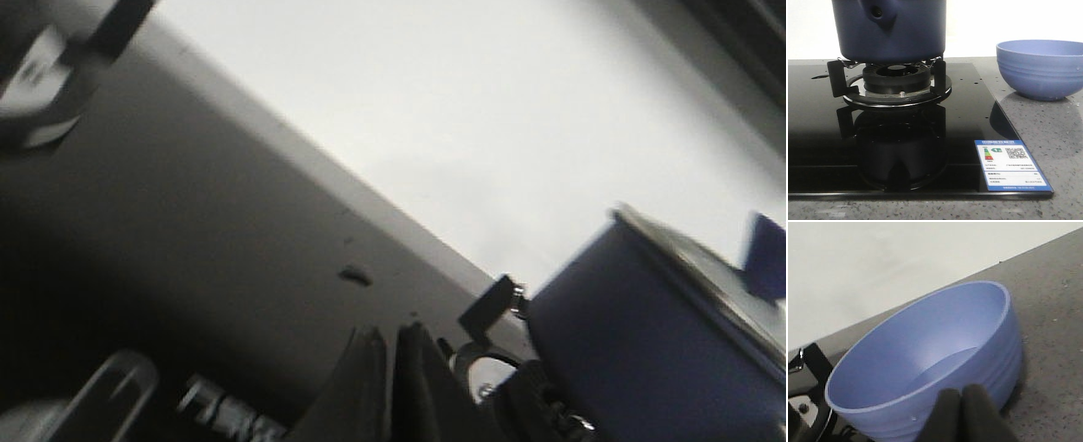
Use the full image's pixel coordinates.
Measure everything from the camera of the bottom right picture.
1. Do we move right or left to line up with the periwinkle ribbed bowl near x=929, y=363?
left
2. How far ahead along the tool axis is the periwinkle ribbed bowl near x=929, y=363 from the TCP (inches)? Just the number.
9.1
